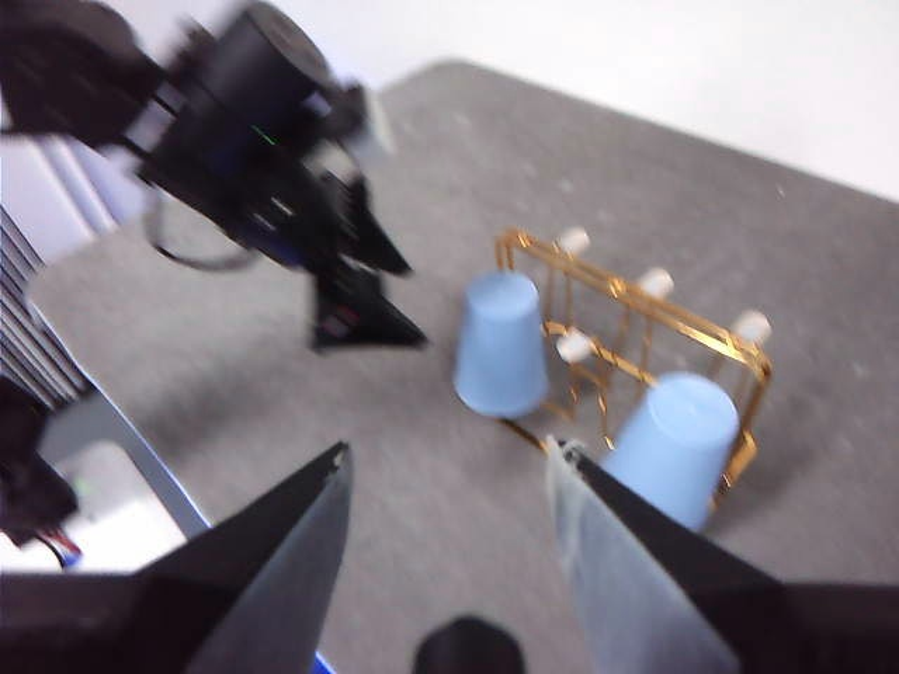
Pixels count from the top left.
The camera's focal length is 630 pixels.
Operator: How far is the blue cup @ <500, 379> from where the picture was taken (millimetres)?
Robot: Depth: 507 millimetres.
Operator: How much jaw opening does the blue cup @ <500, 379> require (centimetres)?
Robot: roughly 6.8 centimetres
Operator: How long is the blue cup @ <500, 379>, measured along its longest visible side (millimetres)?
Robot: Looks like 123 millimetres.
